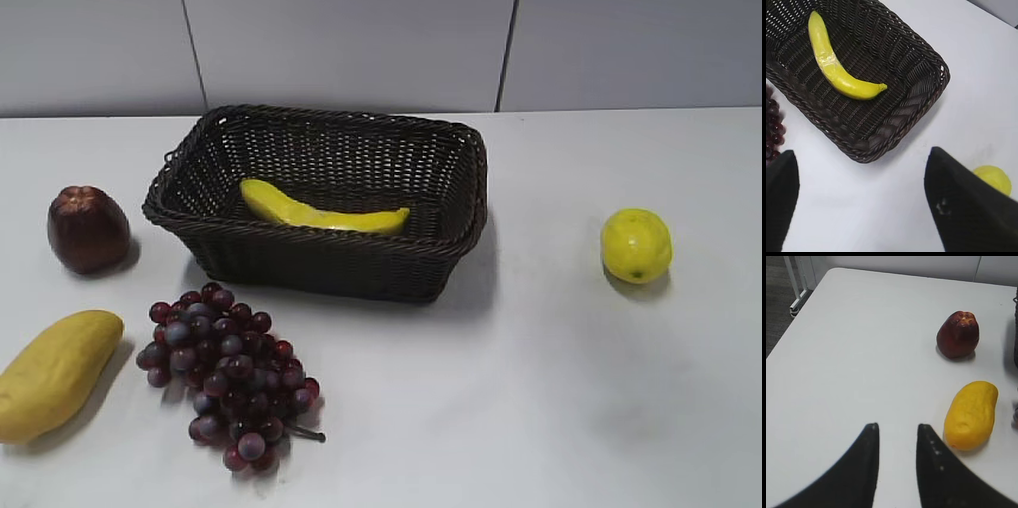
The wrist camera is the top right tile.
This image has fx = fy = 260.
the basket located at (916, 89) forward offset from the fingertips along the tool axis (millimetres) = 275
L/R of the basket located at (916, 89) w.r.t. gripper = right
